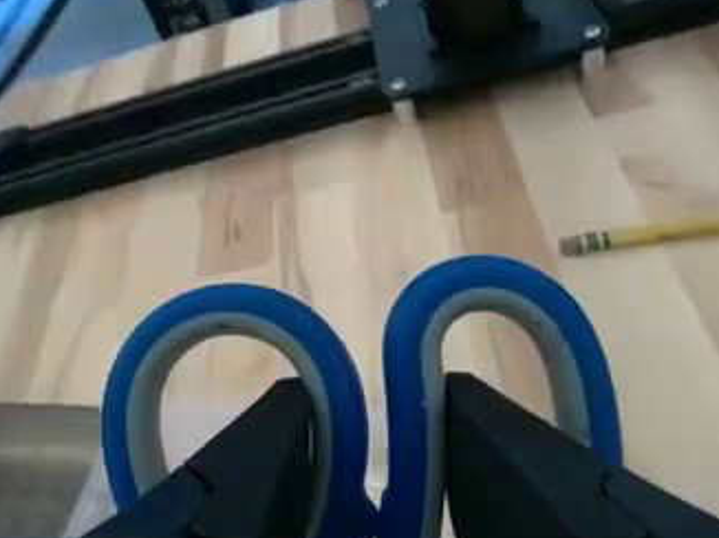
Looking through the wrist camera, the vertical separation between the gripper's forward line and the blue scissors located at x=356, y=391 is 0.008 m up.
